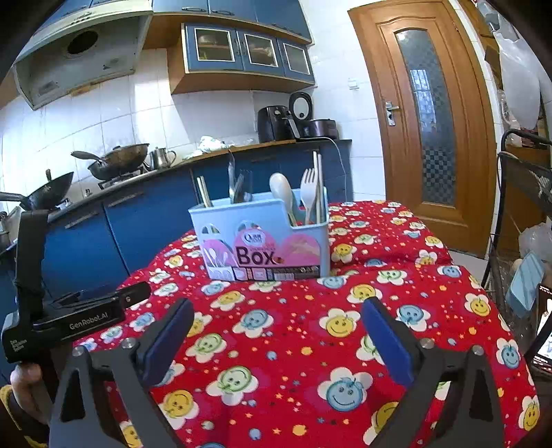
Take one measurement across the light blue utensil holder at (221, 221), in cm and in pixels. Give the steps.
Physical span: about 12.8 cm
Opposite edges: (257, 193), (263, 280)
Span in the image = sqrt((263 - 257)^2 + (280 - 193)^2) = 87 px
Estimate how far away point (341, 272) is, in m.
0.301
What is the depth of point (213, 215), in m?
0.272
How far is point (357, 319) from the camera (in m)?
0.184
